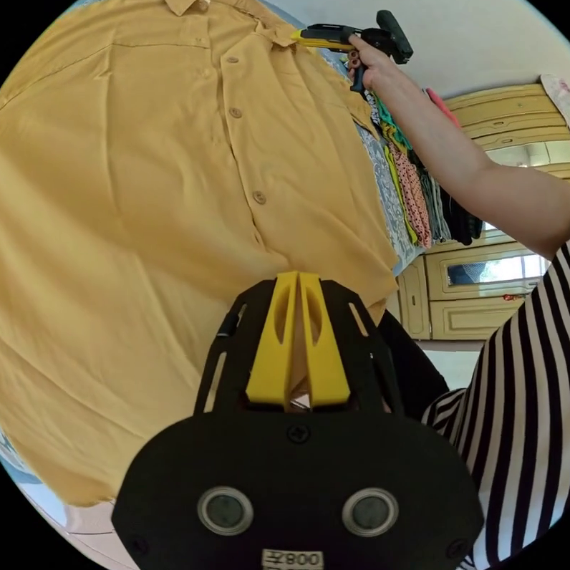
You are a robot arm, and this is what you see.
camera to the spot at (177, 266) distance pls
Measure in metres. 0.145 metres.
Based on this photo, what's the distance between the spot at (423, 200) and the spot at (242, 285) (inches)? roughly 38.8 inches
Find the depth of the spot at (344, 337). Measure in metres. The depth is 0.081 metres.
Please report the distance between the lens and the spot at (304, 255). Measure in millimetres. Depth: 239 millimetres.
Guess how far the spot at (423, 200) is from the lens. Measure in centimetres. It's 76.2 centimetres away.
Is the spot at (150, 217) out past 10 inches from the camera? no
